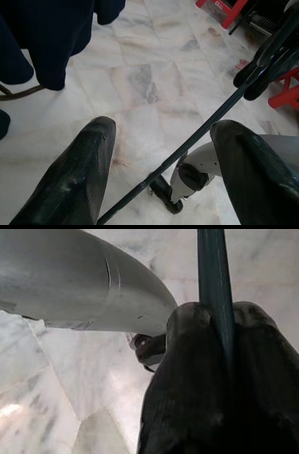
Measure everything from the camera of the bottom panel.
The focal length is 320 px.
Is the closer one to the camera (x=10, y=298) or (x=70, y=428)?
(x=10, y=298)

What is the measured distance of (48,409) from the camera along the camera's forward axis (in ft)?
3.164

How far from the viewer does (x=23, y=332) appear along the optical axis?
3.729ft

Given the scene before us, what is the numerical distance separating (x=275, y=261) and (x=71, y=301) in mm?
743

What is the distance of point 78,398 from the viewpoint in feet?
3.073

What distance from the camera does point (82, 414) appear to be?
0.914 metres

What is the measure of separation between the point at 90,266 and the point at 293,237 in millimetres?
786

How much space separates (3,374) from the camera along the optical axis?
3.575 ft

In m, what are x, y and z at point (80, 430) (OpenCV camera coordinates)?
(-0.185, 0.242, 0.896)

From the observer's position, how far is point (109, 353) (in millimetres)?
959

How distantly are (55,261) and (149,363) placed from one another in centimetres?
31.4

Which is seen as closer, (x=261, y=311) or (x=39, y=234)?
(x=261, y=311)

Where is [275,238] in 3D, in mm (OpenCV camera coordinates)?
(373, -306, 888)

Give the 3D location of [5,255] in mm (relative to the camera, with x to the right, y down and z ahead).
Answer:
(-103, -62, 239)

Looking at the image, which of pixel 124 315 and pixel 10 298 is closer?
pixel 10 298

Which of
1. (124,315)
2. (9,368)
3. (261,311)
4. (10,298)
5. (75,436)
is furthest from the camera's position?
(9,368)

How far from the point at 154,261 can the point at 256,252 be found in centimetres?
33.2

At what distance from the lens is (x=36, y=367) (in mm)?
1045

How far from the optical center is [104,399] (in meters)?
0.904

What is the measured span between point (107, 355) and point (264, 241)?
0.575 meters

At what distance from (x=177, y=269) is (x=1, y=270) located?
79.5 cm

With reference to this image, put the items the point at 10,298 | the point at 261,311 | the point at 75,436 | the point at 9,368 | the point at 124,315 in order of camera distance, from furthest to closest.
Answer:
the point at 9,368
the point at 75,436
the point at 124,315
the point at 10,298
the point at 261,311

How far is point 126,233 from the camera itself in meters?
1.156
